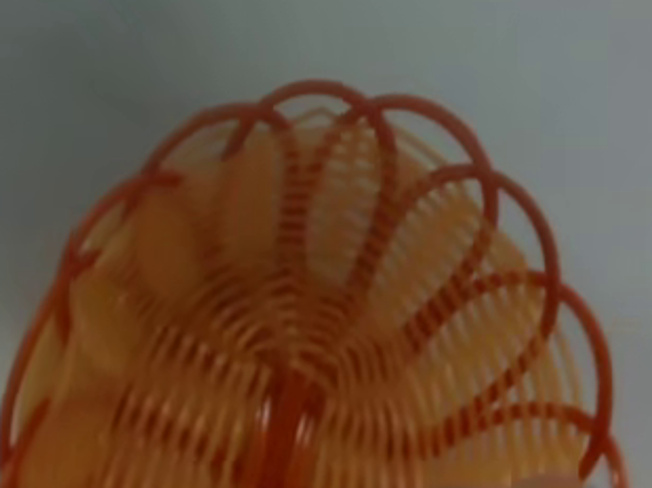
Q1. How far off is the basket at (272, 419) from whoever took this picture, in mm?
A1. 284mm

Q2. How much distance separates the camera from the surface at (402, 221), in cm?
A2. 30.2cm

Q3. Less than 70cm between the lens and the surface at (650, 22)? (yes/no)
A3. Yes

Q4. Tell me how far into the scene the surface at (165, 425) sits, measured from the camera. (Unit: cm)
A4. 27.3cm

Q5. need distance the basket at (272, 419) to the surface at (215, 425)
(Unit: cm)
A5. 1.4cm

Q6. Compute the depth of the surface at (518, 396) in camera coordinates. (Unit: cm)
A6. 29.5cm

